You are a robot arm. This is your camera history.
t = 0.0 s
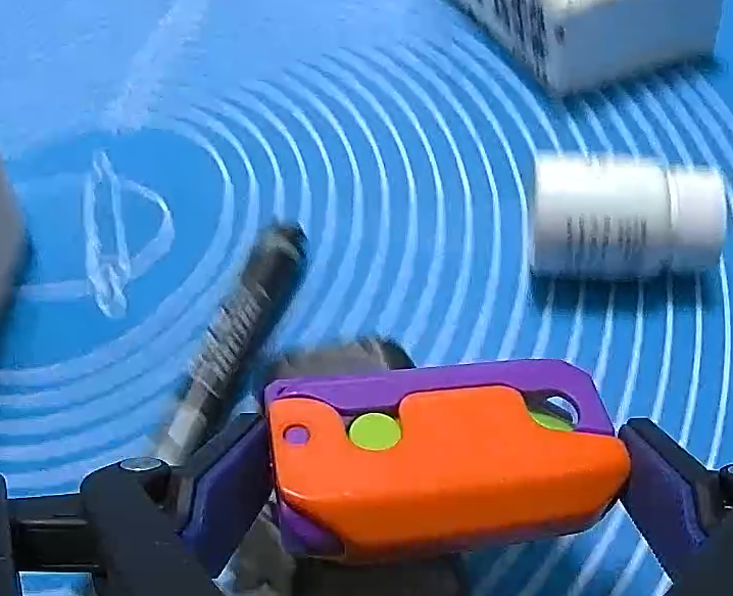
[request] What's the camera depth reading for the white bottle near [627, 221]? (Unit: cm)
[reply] 21.9
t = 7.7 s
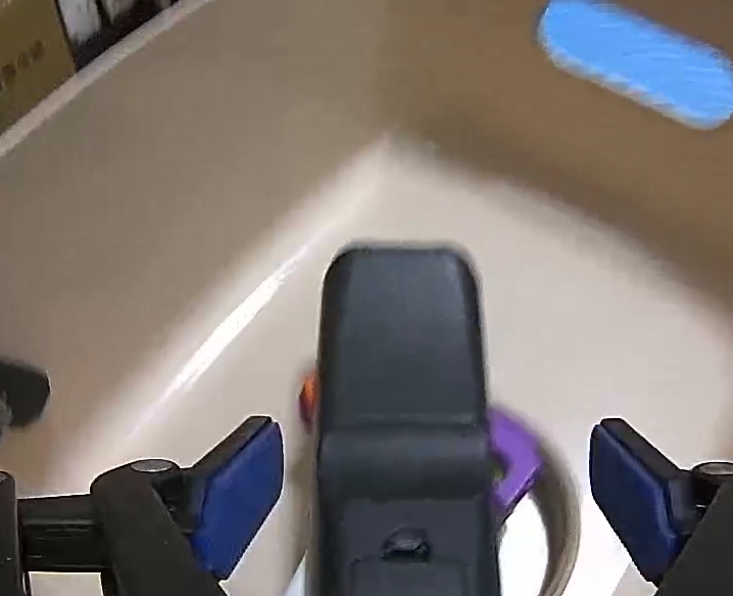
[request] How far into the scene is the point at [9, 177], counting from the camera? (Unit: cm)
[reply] 18.1
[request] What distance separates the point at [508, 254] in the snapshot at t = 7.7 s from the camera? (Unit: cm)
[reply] 30.2
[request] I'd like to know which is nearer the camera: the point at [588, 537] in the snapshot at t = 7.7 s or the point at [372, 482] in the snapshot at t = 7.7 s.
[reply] point at [372, 482] in the snapshot at t = 7.7 s
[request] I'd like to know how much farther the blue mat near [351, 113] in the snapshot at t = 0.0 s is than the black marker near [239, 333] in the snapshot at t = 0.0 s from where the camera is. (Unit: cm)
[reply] 8.3
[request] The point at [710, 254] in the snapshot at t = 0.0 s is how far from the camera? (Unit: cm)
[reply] 22.1
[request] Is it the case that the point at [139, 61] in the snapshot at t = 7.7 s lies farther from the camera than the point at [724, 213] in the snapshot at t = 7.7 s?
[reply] no
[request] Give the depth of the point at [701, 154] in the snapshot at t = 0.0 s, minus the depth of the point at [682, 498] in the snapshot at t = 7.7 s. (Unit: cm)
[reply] 18.3
